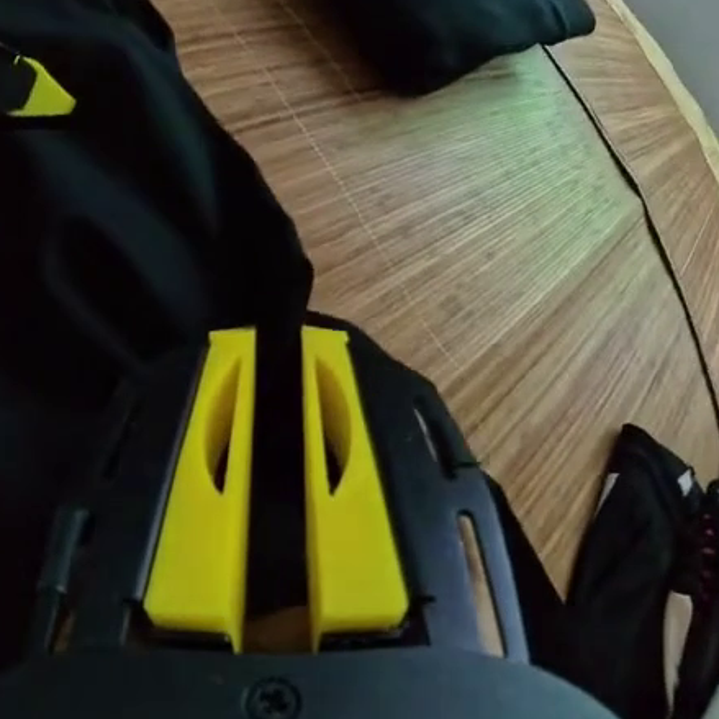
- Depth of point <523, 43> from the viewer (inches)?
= 14.3
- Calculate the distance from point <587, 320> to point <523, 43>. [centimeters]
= 26.6
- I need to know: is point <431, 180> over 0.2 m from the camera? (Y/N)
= Y
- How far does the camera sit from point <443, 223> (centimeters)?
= 33.3
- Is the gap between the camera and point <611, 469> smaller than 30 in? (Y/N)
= Y
